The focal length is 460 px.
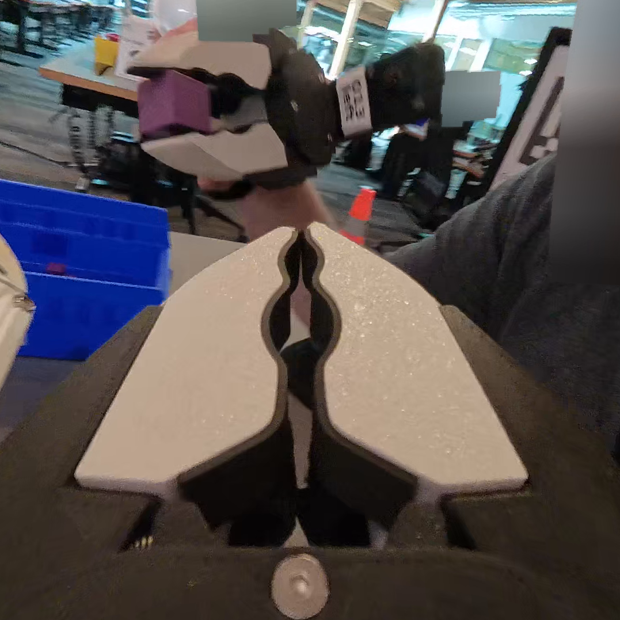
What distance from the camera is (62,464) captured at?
0.218ft

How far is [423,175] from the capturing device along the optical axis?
3069 mm

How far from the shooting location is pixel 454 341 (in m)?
0.088

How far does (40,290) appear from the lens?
407mm

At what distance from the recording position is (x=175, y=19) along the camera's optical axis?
146.8cm

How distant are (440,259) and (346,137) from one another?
0.178 meters

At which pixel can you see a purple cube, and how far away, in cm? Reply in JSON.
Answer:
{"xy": [174, 102], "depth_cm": 20.4}

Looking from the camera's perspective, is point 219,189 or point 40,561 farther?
point 219,189

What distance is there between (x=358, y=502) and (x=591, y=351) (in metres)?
0.317

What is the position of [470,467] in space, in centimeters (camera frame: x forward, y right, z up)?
(6.8, 2.2, -2.1)

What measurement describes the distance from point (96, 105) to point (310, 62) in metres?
1.684

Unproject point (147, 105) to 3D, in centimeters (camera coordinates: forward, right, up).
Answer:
(21.1, -7.8, 9.9)

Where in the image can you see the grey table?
(202, 254)

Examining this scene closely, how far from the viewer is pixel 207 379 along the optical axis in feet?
0.260

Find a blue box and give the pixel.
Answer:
(83, 272)

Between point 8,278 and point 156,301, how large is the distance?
173 mm

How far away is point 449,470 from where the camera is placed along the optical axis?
0.067 m

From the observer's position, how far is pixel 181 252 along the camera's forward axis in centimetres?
73.8
